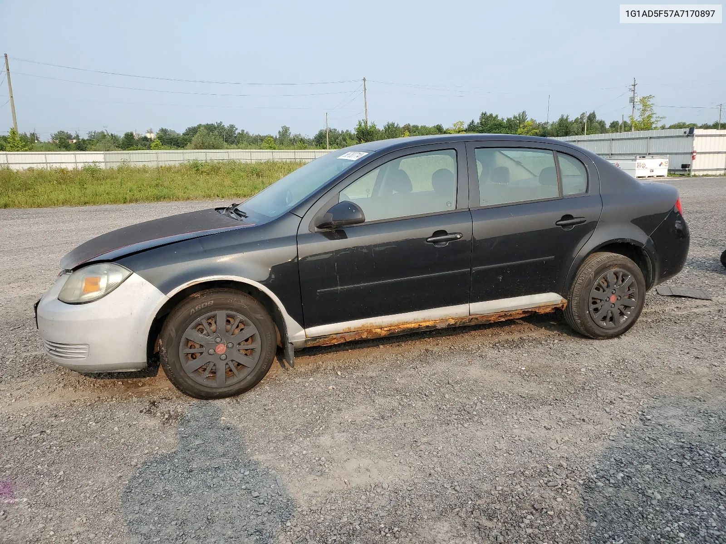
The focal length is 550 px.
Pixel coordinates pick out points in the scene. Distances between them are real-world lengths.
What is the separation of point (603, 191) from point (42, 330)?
14.4 ft

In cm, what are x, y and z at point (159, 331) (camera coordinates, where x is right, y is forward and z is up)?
(-141, 380, -41)

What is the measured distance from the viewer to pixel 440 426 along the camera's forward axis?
3.36m

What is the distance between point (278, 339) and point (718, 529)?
111 inches

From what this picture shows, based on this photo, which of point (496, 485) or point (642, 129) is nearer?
point (496, 485)

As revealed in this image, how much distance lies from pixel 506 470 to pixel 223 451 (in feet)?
5.16

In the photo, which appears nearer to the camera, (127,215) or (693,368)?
(693,368)

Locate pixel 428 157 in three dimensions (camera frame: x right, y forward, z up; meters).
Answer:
(0.51, 4.27, 0.89)

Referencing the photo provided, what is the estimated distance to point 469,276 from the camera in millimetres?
4215

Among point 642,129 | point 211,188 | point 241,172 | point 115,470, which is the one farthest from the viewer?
point 642,129

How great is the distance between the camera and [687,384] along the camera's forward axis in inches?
151

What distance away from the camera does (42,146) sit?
59688 millimetres

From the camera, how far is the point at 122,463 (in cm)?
305

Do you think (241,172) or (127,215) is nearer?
(127,215)

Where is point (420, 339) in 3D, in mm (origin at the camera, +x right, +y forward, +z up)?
(506, 4812, -590)

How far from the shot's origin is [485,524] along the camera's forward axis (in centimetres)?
248

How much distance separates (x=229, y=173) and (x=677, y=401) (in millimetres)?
28369

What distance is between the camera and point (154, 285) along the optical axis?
11.6 ft

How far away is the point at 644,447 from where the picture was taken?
3064 mm

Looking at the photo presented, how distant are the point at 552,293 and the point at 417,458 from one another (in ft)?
7.03

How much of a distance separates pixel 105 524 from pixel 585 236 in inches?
152

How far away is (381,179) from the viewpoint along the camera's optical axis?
162 inches

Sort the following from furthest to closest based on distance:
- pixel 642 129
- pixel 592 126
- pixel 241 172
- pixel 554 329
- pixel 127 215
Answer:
pixel 592 126, pixel 642 129, pixel 241 172, pixel 127 215, pixel 554 329
